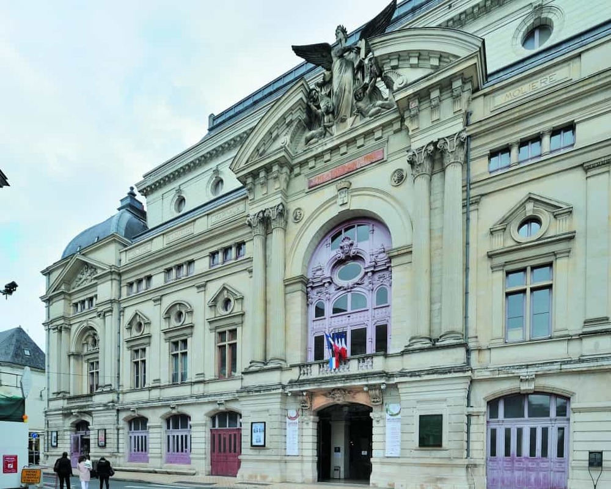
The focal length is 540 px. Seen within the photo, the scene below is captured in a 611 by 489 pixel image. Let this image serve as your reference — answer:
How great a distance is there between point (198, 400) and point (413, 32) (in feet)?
70.1

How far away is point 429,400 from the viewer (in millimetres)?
19969

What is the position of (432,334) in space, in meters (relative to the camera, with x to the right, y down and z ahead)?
(4.87, 3.46, 20.86)

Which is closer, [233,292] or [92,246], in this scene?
[233,292]

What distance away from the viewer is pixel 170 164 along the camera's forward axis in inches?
1647

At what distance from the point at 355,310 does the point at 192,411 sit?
1197 centimetres

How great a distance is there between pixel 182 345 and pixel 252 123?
15.1m

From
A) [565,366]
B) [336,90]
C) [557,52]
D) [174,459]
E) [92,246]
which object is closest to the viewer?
[565,366]

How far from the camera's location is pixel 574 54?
19453 millimetres

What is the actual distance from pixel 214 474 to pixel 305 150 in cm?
1749

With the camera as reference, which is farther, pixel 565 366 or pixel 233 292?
pixel 233 292

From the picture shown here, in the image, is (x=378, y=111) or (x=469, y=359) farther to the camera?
(x=378, y=111)

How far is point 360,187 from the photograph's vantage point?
24.6 metres

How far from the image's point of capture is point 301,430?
24031mm

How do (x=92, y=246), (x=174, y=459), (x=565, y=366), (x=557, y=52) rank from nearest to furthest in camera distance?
1. (x=565, y=366)
2. (x=557, y=52)
3. (x=174, y=459)
4. (x=92, y=246)

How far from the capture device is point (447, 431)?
63.4 feet

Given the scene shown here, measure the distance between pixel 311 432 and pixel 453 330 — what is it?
26.8 ft

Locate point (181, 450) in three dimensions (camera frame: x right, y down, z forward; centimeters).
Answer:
(-703, 1166, 3073)

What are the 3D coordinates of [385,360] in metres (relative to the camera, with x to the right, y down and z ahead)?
(3.18, 4.64, 21.69)

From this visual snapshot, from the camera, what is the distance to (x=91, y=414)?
36969mm

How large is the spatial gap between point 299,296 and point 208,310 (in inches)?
273

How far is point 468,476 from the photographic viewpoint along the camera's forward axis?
61.7 feet

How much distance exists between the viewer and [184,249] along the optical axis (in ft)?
108
